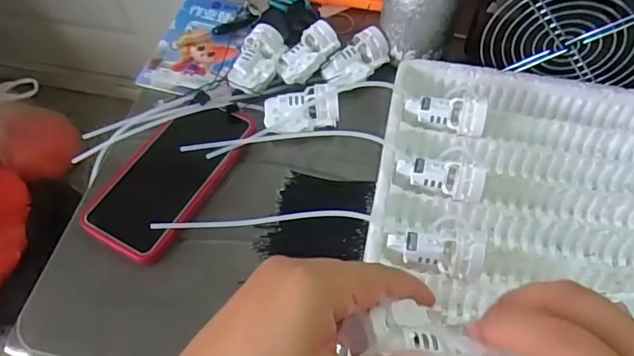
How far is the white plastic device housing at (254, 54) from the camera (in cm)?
47.9
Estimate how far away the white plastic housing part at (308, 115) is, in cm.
45.2
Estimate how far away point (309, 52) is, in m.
0.474
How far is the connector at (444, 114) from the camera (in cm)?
42.3
